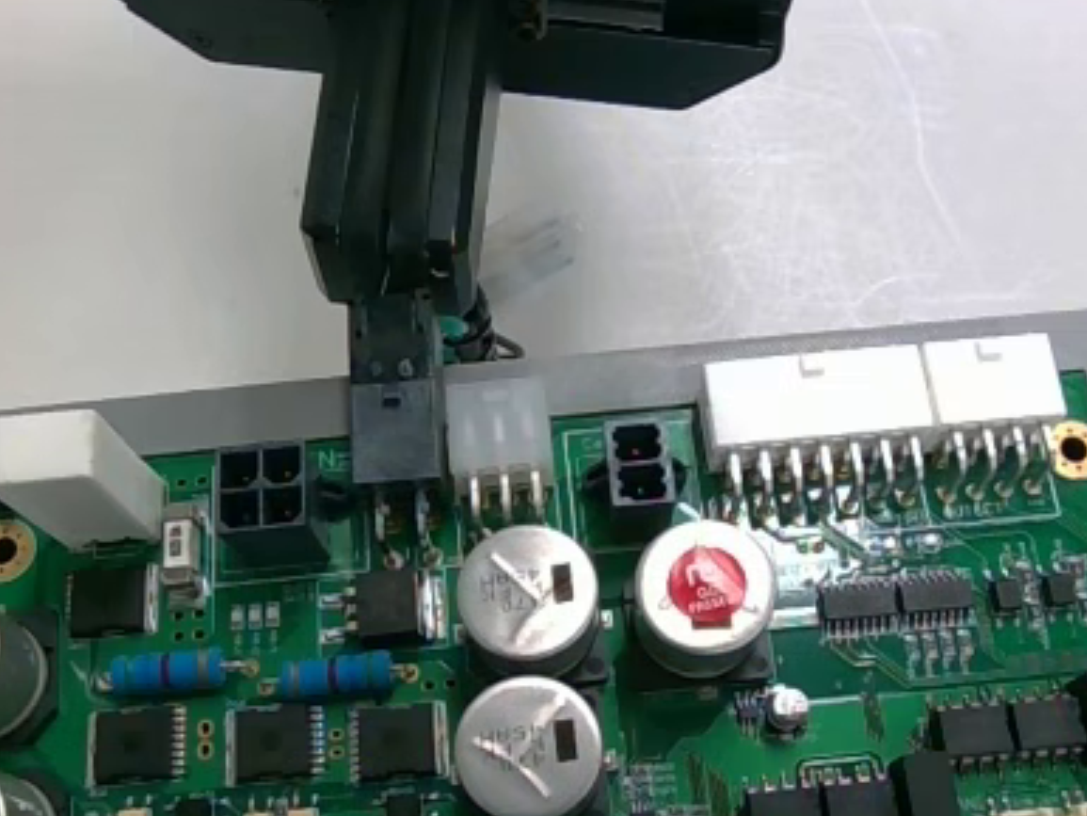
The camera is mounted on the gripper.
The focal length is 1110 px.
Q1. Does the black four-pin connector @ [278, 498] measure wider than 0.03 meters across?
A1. No

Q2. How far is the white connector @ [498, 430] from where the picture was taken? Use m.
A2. 0.15 meters

